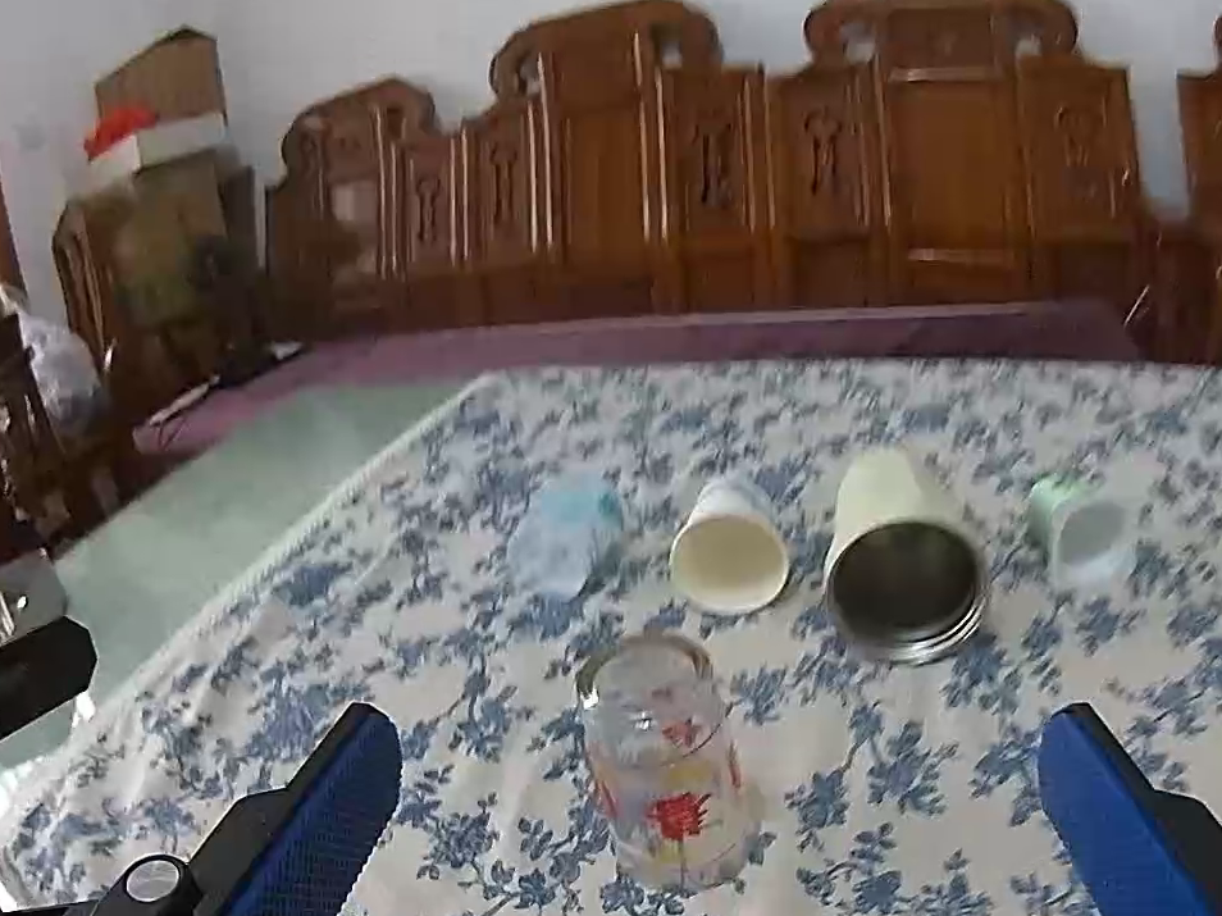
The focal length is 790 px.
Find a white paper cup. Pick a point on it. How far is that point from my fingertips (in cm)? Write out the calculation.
Where the fingertips would meet: pixel (725, 712), depth ≈ 12.9 cm
White paper cup: pixel (726, 559), depth ≈ 48.7 cm
Ahead = object depth − fingertip depth = 48.7 − 12.9 = 35.8 cm
Right of the fingertips ≈ 0.4 cm
Down from the fingertips ≈ 0.3 cm
Distance = √(ahead² + right² + down²) = √(35.8² + 0.4² + 0.3²) = 35.8 cm
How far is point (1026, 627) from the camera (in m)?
0.443
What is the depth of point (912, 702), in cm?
40.3
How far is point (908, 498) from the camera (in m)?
0.422
